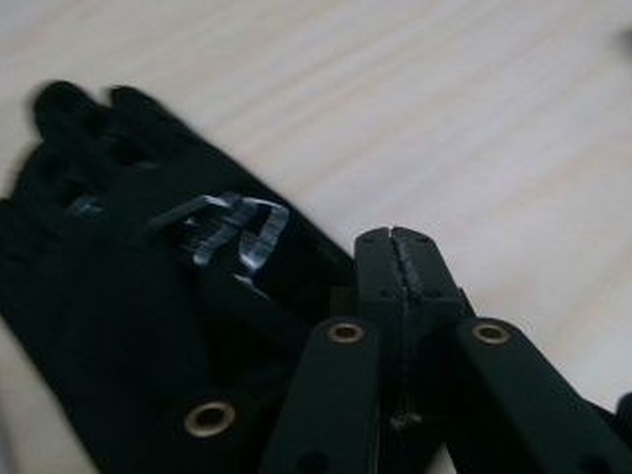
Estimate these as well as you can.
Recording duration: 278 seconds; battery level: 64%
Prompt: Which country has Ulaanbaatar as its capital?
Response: Ulaanbaatar is the capital of Mongolia.

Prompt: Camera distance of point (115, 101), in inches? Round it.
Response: 7

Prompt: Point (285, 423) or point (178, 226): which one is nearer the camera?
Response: point (285, 423)

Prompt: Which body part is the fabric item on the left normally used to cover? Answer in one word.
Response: Hand

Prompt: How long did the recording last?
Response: The recording lasted 278 seconds.

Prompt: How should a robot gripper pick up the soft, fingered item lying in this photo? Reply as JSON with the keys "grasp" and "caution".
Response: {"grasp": "pinch a fold of the fabric and lift gently", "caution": "it is soft and will droop, so keep a steady hold"}

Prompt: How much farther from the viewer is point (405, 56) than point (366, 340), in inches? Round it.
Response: 5

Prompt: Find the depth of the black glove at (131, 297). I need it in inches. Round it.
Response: 6

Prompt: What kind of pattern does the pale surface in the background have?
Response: Light wood grain

